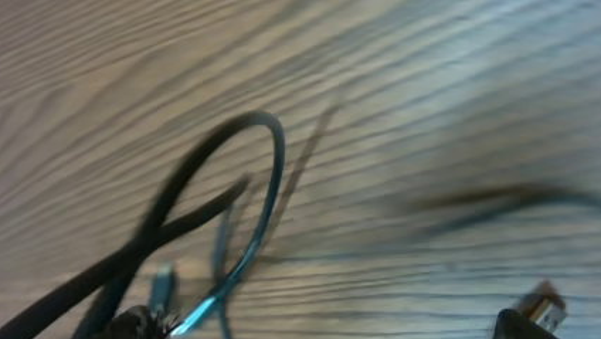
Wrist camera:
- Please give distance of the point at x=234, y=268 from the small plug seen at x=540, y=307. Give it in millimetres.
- Roughly 157 millimetres in a straight line.
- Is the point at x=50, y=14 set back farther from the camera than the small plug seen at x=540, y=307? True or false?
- true
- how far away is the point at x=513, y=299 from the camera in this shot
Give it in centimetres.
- Looks like 19.8 centimetres.
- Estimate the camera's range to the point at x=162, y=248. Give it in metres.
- 0.283 metres, roughly.
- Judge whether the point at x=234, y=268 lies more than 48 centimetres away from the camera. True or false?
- false
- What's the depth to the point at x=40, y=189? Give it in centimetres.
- I'd estimate 32.4 centimetres.
